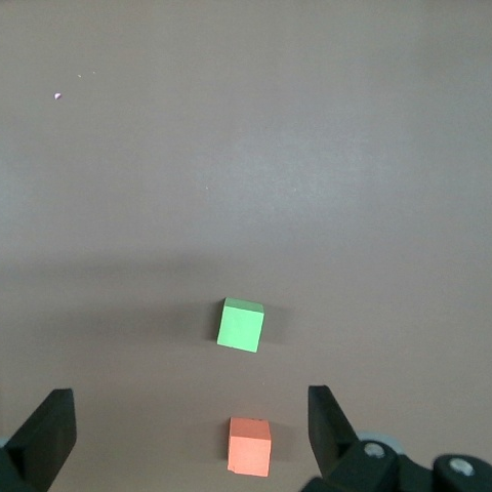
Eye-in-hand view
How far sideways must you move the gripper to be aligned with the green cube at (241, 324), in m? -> right 0.048 metres
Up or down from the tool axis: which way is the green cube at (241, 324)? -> down
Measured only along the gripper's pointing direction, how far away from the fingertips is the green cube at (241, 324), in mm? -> about 409 millimetres
